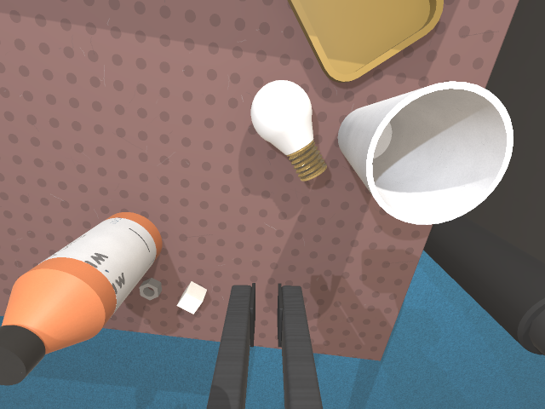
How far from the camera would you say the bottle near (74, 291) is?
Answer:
The camera is 17.1 cm from the bottle near (74, 291).
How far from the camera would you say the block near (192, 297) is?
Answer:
The camera is 27.7 cm from the block near (192, 297).
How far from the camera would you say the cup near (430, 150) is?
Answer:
The camera is 18.4 cm from the cup near (430, 150).
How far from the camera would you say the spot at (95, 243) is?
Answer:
The camera is 20.8 cm from the spot at (95, 243).
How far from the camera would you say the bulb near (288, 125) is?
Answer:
The camera is 19.2 cm from the bulb near (288, 125).
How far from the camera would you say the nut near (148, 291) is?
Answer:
The camera is 29.4 cm from the nut near (148, 291).
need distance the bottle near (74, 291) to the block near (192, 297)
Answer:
It's about 12.1 cm.
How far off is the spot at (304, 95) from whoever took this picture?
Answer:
I'd say 19.5 cm.
